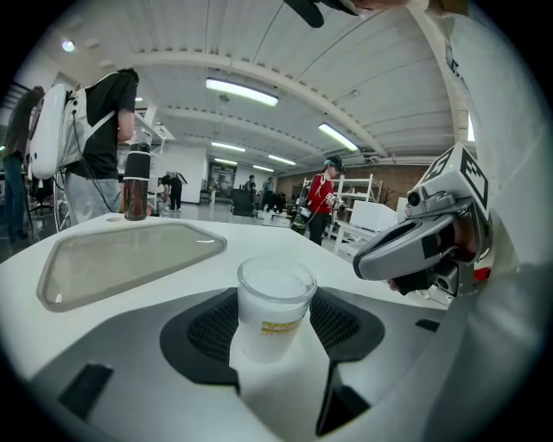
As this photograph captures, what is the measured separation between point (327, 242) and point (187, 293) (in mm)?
3731

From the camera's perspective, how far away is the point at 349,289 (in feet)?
0.695

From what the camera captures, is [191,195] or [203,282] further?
[191,195]

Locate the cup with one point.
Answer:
[275,303]

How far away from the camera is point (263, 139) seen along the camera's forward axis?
3.898 metres

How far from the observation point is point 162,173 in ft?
14.217

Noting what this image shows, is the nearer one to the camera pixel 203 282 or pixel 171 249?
pixel 203 282

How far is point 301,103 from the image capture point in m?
2.013

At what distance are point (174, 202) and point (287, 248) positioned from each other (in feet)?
15.060

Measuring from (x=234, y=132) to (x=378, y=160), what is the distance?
4.373 m

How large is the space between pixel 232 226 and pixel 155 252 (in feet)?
1.005

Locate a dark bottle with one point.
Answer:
(136, 186)

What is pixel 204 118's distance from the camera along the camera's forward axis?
8.690ft

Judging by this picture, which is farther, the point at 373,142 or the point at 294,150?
the point at 294,150

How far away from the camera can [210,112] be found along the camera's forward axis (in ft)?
8.623

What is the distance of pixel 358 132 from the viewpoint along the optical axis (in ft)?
7.385

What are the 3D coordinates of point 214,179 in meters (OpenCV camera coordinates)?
(-2.431, -1.721, 4.765)

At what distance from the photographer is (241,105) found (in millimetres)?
2364

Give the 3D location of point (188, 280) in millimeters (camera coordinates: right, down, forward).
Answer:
(-128, 86, 162)
